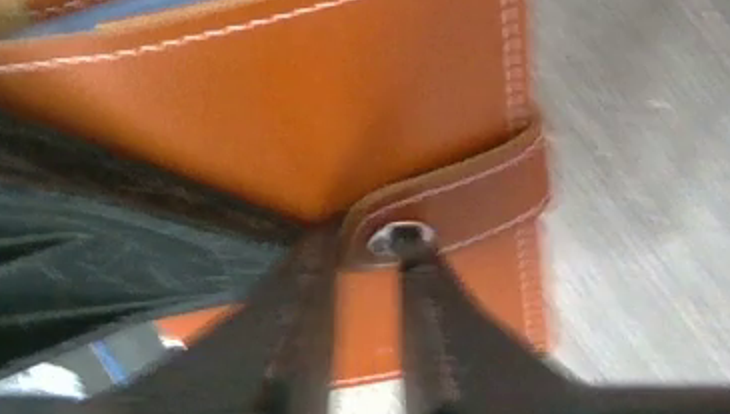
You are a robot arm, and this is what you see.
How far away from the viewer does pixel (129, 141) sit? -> Roughly 12.4 cm.
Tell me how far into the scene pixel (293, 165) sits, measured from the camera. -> It's 12.9 cm away.
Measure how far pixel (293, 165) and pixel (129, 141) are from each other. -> ~2.4 cm
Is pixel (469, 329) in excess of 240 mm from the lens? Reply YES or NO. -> NO
